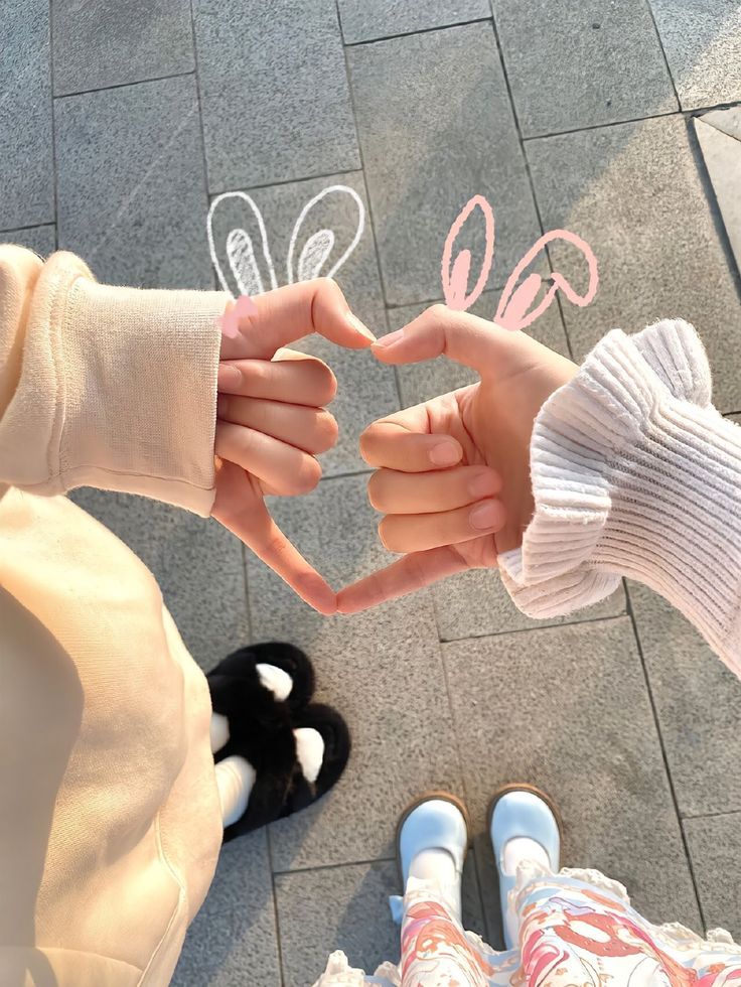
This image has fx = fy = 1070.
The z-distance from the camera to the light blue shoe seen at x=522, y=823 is 4 feet.
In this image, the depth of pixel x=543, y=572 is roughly 3 feet.
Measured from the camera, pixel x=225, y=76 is 5 feet away.
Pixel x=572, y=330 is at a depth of 5 feet.
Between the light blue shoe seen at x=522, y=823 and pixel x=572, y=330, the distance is 2 feet.
